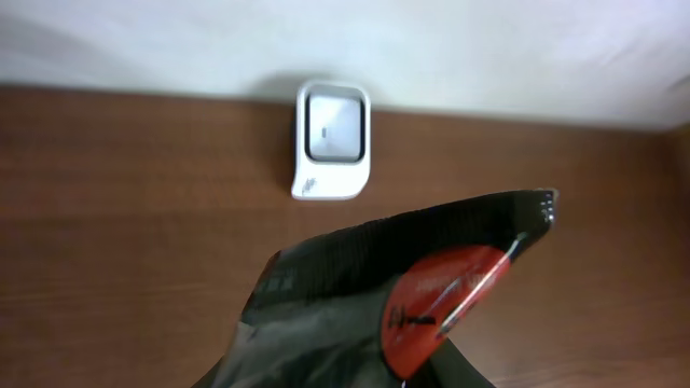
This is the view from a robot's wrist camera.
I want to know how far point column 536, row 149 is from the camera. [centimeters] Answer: 63.5 centimeters.
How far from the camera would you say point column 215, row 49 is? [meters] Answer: 0.375 meters.
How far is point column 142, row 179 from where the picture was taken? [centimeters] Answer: 39.7 centimeters.
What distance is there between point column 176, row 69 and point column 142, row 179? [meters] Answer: 0.131 meters.
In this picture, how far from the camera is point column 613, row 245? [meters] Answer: 0.625 meters.
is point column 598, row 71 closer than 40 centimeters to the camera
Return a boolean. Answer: False
